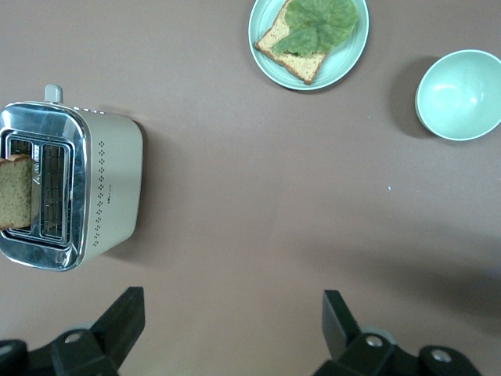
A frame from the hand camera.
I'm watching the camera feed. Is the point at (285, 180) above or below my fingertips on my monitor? above
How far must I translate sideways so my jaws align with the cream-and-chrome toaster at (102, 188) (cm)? left by 22.7 cm
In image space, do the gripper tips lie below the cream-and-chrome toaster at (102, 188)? yes
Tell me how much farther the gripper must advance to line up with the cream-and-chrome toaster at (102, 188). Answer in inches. 12.4 in
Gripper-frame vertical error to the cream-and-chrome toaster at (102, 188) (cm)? up by 3.9 cm
